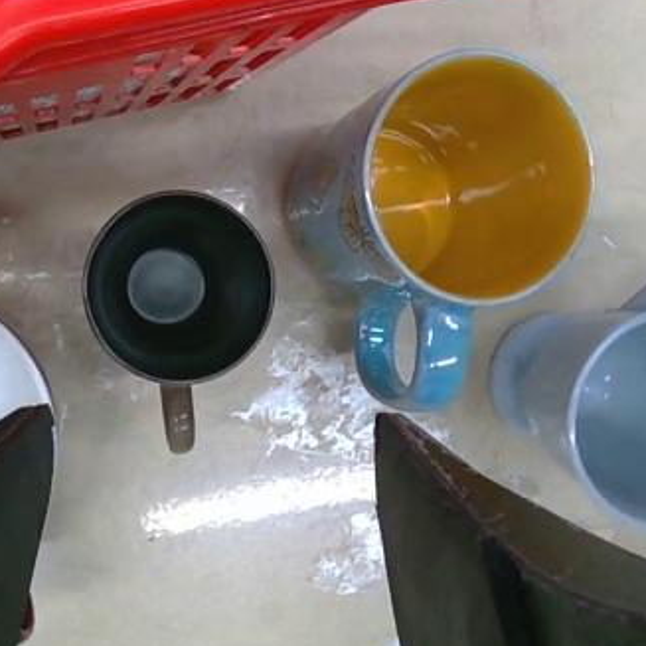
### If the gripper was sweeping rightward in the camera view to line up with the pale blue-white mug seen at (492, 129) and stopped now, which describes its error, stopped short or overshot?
Stopped short

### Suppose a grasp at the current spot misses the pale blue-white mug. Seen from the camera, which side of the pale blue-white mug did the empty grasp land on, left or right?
Left

